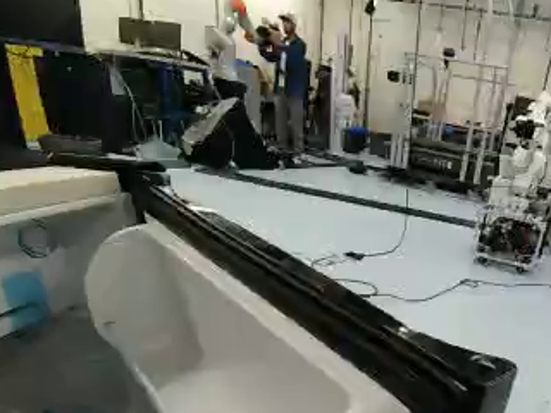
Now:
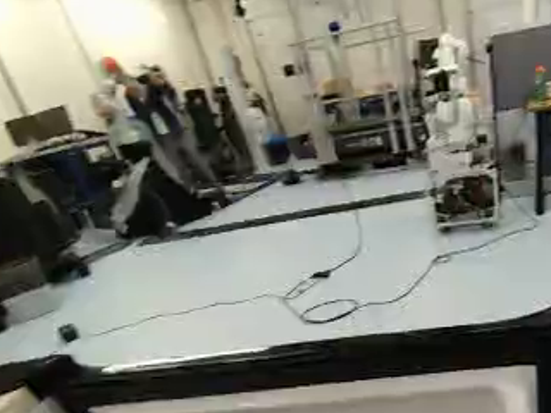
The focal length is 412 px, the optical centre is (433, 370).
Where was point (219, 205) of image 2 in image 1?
[283, 165]
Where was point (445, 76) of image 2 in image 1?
[531, 126]
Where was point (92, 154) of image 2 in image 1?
[186, 75]
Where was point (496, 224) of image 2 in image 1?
[529, 272]
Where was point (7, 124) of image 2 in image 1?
[121, 19]
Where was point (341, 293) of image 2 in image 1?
[367, 277]
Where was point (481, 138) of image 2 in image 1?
[542, 192]
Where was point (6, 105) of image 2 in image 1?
[127, 0]
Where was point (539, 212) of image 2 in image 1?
out of view
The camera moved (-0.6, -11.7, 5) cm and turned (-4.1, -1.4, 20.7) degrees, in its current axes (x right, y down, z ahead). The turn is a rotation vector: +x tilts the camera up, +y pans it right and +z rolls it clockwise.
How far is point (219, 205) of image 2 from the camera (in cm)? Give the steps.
Same point in image 1: (283, 165)
Lens distortion: small
With the camera's turn undone = (283, 165) rotated by (4.1, 1.4, -20.7) degrees = (220, 197)
Shift in y = 197 - 205 = -8 px, too small to triangulate
Depth by eye ≈ 534.7 cm
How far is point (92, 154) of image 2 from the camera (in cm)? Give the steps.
Same point in image 1: (186, 75)
Lens distortion: too large to triangulate
Depth by eye ≈ 499.1 cm
